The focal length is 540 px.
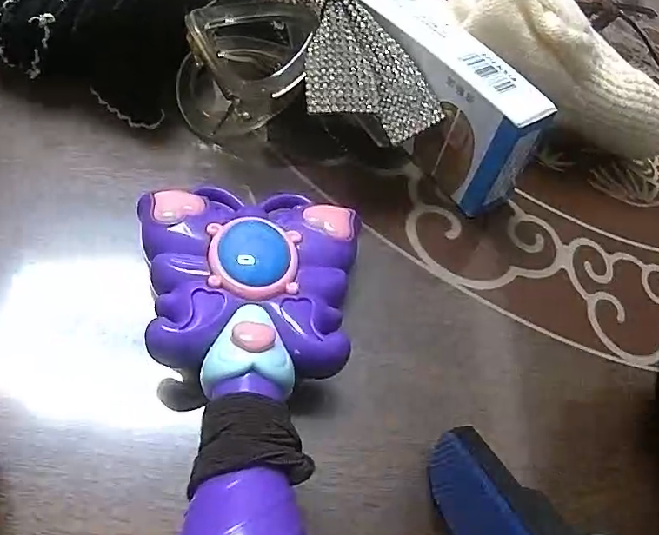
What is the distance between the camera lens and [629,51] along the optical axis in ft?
0.944

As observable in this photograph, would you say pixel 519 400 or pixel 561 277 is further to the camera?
pixel 561 277

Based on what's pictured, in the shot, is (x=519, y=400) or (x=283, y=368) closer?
(x=283, y=368)

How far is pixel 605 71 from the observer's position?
0.163m

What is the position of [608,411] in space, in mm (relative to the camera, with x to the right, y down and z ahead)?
(86, 41, 142)

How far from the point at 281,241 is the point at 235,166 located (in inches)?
2.00

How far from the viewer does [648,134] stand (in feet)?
0.569

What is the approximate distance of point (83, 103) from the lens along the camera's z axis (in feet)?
0.559

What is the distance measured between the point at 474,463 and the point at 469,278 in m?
0.068

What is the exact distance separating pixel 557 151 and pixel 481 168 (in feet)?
0.235

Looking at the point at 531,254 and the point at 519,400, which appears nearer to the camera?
the point at 519,400

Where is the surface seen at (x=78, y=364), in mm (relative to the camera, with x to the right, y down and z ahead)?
(-61, 24, 120)

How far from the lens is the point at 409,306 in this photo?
14.8 cm

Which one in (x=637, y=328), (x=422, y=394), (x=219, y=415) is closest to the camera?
(x=219, y=415)

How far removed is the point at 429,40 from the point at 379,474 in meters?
0.118

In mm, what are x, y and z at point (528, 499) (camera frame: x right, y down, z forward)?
(38, 41, 87)

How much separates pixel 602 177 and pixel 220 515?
0.193 m

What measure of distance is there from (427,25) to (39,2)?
0.126m

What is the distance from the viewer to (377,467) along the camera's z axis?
0.122 meters

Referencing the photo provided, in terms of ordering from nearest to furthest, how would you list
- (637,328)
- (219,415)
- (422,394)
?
1. (219,415)
2. (422,394)
3. (637,328)

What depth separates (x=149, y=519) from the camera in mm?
103

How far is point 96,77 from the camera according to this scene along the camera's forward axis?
6.01 inches

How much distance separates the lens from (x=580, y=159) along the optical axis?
204mm
